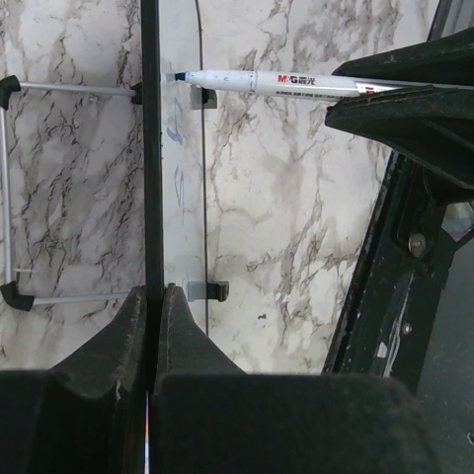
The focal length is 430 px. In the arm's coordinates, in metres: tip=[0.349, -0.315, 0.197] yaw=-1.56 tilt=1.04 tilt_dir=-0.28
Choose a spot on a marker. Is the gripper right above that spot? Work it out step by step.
Marker: at (286, 84)
Spot straight below the gripper: (57, 291)
Offset right in the picture ≈ 0.054 m
Offset up in the picture ≈ 0.085 m
Picture right, in the arm's axes = (cos(yaw), sin(yaw)) = (cos(-1.56), sin(-1.56)) = (0.011, -1.000)
Picture up, in the arm's axes = (-sin(yaw), cos(yaw)) = (1.000, 0.011)
Move = offset right × picture right + offset up × picture up = 0.054 × (0.011, -1.000) + 0.085 × (1.000, 0.011) = (0.086, -0.053) m
New position = tip + move = (0.349, -0.315) + (0.086, -0.053) = (0.435, -0.368) m
Length of the move = √(0.086² + (-0.053)²) = 0.101 m
Lined up (within 0.02 m)? 0.101 ≥ 0.02, so no
